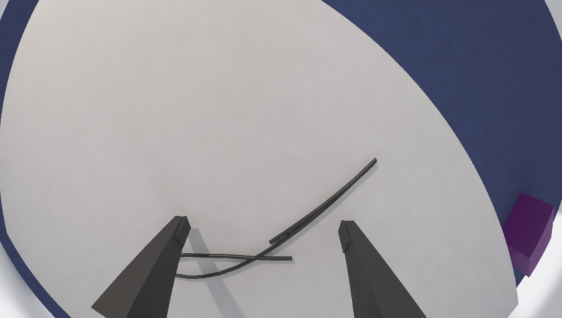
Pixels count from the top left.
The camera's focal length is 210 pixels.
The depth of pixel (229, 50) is 0.113 m.
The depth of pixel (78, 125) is 0.116 m.
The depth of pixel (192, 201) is 0.129 m.
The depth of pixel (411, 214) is 0.137 m.
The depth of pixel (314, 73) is 0.117 m.
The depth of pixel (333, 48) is 0.114 m.
